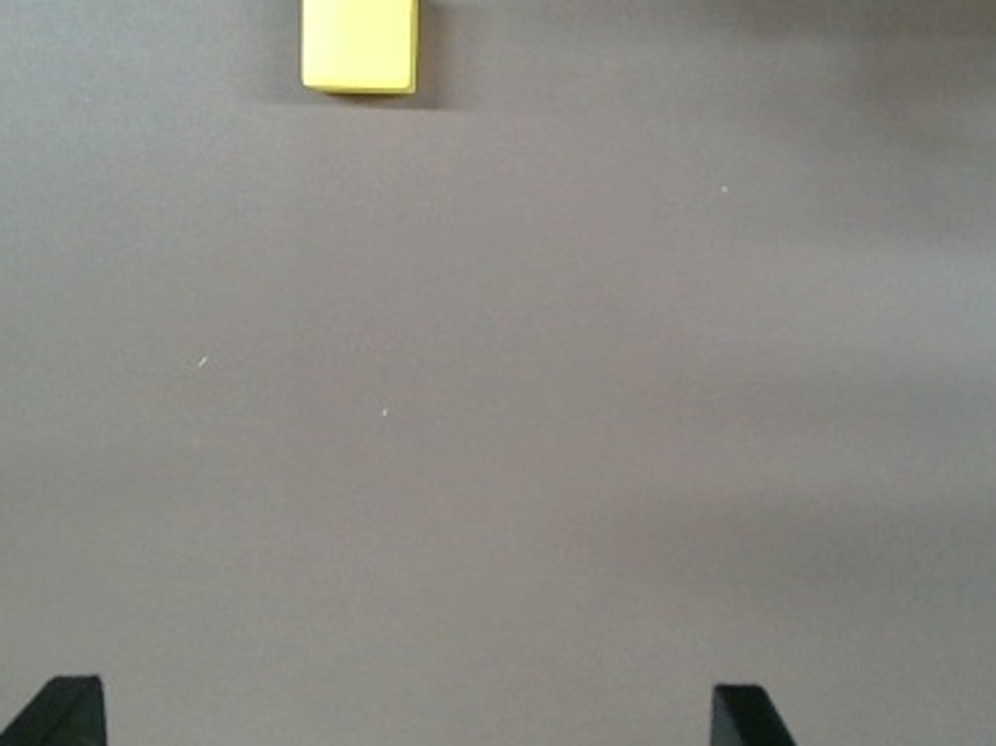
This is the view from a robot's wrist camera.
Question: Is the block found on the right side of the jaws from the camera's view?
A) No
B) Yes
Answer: A

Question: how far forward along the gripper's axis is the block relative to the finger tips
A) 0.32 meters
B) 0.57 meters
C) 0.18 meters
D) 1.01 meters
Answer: A

